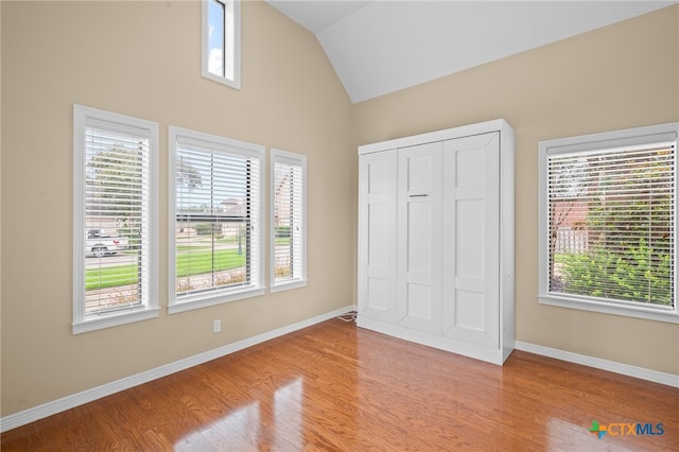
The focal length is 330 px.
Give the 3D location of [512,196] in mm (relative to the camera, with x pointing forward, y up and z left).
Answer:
(3416, 301, -1788)

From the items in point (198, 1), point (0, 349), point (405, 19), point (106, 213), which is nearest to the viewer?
point (0, 349)

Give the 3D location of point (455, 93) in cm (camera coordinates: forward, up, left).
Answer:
(387, 154, -136)

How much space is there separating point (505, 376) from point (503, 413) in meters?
0.62

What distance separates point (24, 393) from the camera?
7.15 feet

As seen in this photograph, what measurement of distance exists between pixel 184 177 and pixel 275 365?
1926mm

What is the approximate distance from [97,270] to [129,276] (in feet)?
0.80

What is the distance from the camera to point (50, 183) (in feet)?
7.48

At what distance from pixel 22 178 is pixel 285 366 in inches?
95.3

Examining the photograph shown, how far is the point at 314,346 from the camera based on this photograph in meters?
3.55

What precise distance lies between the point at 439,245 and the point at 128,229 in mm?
2885

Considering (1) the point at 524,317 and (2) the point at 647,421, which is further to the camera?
(1) the point at 524,317

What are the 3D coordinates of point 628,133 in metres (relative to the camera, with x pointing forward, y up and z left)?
(2.85, 0.80, -2.49)

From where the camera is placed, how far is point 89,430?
83.8 inches

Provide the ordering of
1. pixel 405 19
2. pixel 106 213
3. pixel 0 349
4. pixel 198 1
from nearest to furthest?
pixel 0 349 → pixel 106 213 → pixel 198 1 → pixel 405 19

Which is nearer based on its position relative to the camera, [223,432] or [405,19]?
[223,432]

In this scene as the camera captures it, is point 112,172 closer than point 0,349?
No

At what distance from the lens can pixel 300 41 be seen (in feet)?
13.5

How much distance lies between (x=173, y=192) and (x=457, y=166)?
2.72 meters

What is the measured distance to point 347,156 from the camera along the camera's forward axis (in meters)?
4.85

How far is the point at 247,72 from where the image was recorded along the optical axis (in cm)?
351

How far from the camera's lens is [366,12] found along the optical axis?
12.4 feet

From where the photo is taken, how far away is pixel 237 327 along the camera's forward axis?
3434 millimetres
